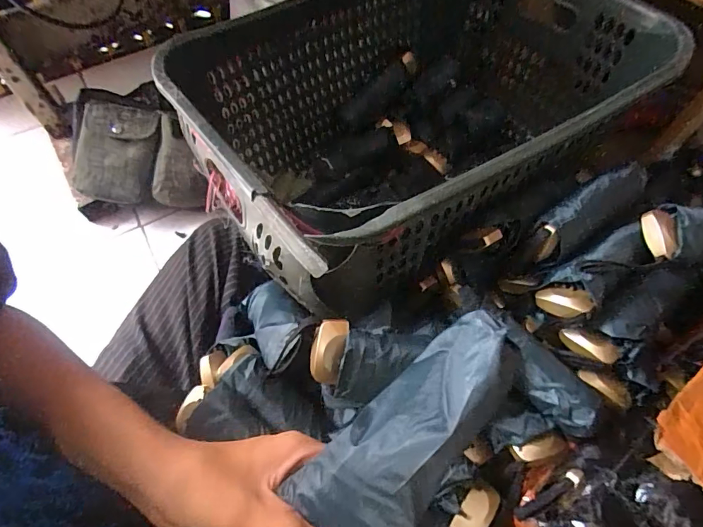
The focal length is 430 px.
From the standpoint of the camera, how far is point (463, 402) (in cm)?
22.4

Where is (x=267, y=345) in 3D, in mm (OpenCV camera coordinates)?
(-87, 83, 450)

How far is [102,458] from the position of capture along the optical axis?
0.27 m

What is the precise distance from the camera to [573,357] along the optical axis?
1.380 ft

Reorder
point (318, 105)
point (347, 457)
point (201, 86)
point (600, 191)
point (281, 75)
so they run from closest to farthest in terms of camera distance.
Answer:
point (347, 457)
point (600, 191)
point (201, 86)
point (281, 75)
point (318, 105)

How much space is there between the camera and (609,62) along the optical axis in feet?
1.89

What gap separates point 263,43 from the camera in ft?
1.86

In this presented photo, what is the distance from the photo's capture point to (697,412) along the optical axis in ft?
0.94

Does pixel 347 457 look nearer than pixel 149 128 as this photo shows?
Yes

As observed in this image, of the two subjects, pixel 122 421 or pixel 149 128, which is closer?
pixel 122 421

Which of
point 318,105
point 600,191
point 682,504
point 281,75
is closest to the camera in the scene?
point 682,504

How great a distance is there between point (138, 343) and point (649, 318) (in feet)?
1.79

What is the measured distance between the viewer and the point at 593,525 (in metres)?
0.35

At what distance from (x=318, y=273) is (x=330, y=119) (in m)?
0.46

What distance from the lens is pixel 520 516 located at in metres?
0.38

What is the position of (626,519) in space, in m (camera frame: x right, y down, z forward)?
(0.211, 0.196, 0.354)

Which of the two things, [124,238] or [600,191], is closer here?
[600,191]

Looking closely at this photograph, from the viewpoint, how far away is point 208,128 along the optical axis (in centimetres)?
41.3

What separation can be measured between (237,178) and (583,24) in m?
0.53

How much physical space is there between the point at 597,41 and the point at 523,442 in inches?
20.86

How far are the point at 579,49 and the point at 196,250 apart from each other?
2.030 ft

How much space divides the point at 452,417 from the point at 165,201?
642 millimetres

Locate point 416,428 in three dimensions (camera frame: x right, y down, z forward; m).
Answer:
(0.033, 0.083, 0.227)
